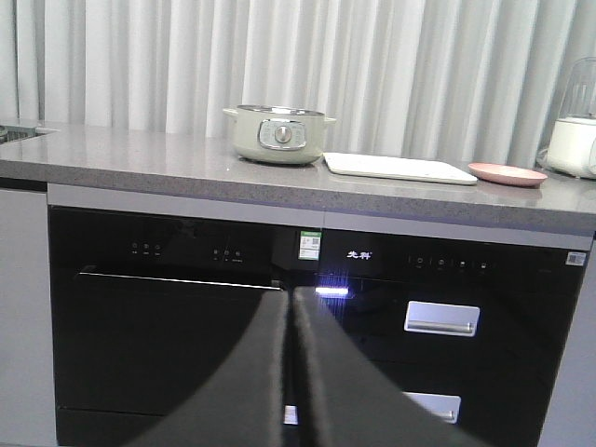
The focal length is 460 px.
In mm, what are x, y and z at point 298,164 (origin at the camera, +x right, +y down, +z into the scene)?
(28, -106, 1206)

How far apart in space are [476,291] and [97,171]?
868mm

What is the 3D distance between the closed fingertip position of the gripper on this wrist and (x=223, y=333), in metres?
0.99

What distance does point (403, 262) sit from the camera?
1.03 metres

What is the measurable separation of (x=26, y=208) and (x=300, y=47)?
964 millimetres

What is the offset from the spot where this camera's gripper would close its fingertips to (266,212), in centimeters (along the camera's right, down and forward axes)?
(-4.5, -1.3, 87.5)

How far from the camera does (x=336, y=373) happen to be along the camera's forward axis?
7.8cm

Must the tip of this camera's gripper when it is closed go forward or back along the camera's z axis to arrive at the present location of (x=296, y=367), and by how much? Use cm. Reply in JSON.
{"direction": "back", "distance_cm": 1.8}

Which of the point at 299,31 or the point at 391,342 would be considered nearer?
the point at 391,342

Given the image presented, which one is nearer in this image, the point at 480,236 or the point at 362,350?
the point at 480,236

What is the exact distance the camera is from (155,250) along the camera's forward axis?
3.325ft

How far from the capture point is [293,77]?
60.42 inches

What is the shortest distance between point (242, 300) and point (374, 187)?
15.36 inches

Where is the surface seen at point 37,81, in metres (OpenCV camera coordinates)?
(-0.813, -0.402, 1.512)

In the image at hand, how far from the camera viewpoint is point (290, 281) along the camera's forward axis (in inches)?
40.95

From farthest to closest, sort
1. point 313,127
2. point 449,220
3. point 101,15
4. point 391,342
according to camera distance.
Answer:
point 101,15 > point 313,127 > point 391,342 > point 449,220

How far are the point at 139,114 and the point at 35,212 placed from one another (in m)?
0.75

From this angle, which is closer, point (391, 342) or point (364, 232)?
point (364, 232)

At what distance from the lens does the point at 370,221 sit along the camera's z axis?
1.00 meters

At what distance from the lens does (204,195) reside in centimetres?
98.0

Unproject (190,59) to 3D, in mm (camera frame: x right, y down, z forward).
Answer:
(-328, -492, 1561)

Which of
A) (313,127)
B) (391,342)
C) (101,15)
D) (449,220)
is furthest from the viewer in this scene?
(101,15)

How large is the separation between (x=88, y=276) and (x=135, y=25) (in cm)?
85.2

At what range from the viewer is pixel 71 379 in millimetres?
1085

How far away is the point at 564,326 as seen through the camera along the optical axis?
107.1cm

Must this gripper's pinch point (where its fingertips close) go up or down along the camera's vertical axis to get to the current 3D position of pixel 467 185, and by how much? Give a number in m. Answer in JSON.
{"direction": "up", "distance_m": 0.077}

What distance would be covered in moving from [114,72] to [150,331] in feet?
2.92
